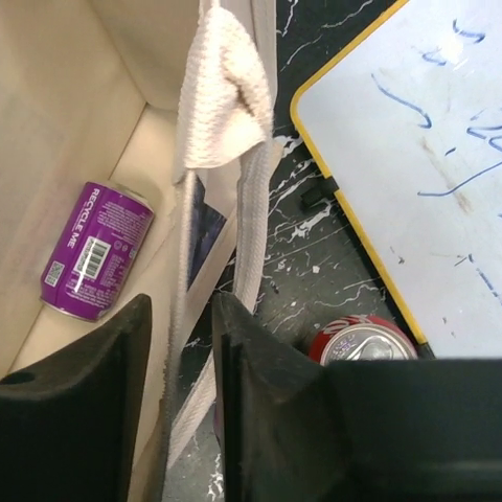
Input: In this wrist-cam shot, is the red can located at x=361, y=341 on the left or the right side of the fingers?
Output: right
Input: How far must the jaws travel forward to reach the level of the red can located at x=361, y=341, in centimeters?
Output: approx. 2.8 cm
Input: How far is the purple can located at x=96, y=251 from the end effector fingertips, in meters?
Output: approx. 0.199 m
